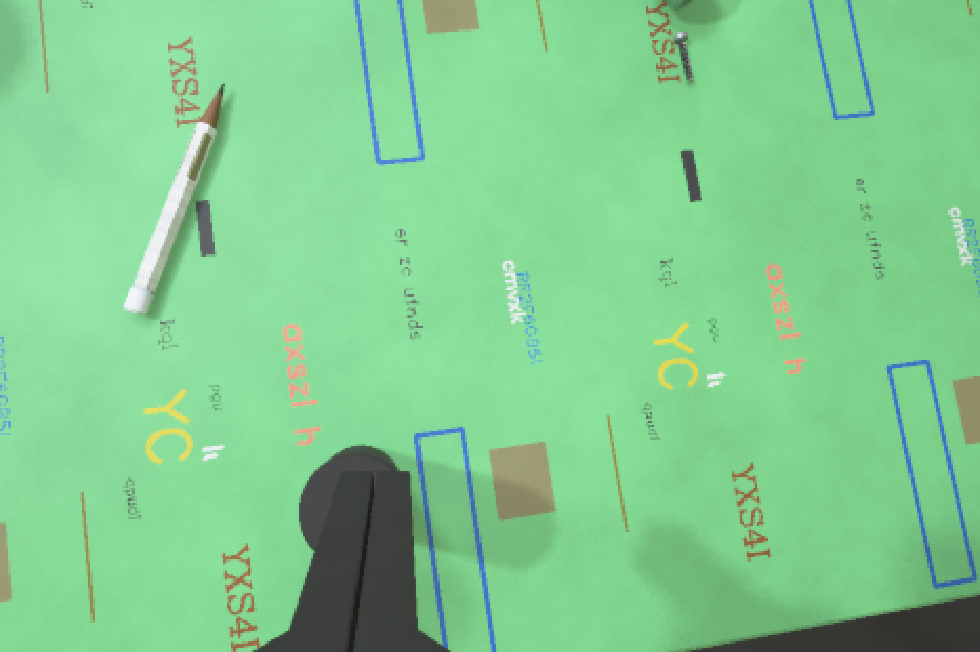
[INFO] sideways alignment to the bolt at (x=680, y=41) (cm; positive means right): 11.5
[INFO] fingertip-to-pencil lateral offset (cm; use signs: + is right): -8.4
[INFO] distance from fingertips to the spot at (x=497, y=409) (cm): 13.6
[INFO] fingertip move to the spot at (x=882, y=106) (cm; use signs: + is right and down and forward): (20.6, -6.8, 19.8)
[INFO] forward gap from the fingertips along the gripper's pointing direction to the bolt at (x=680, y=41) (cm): 19.8
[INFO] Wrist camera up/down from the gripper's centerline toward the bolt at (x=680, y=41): up
